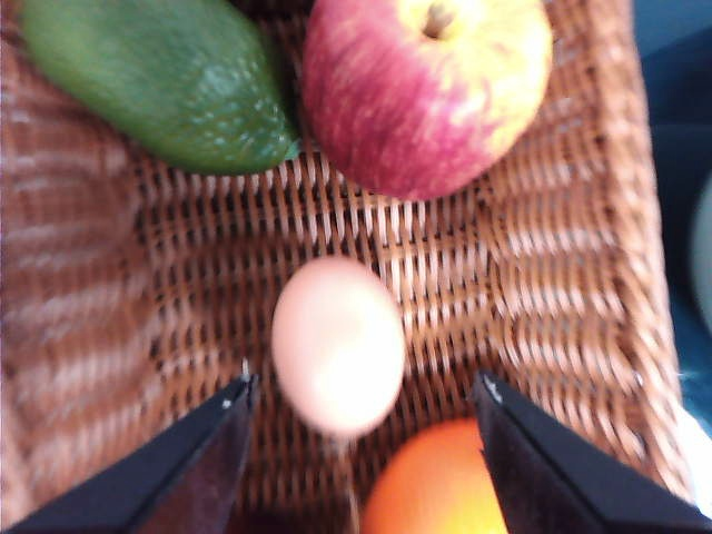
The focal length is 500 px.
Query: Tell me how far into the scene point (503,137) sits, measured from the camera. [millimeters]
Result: approximately 140 millimeters
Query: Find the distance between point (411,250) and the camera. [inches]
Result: approximately 7.7 inches
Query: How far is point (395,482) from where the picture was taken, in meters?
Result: approximately 0.162 meters
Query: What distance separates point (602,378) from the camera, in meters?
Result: approximately 0.168 meters
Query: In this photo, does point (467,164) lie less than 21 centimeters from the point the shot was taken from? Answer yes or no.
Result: yes
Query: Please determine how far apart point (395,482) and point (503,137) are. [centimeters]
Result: approximately 11.1 centimeters
